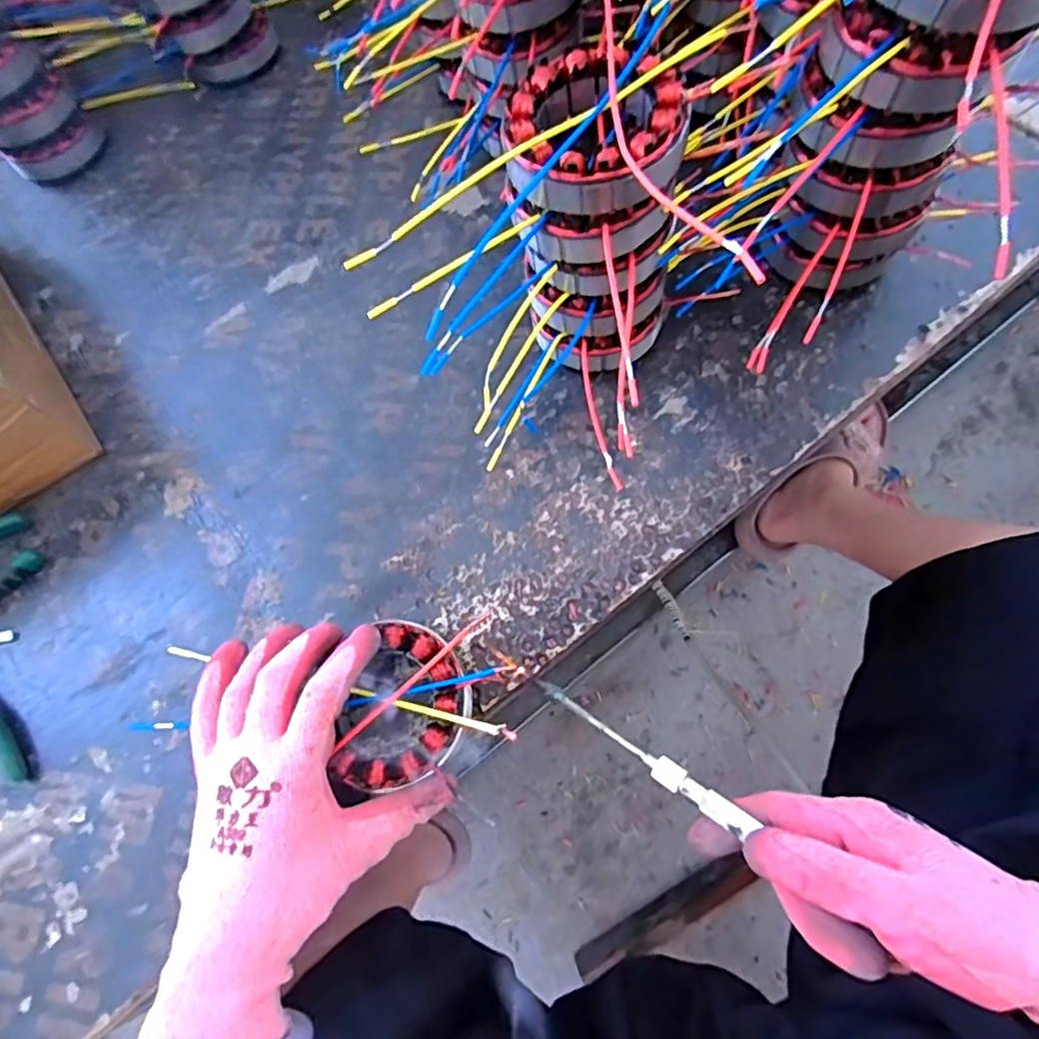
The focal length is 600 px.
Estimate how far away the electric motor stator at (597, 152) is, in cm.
28.5
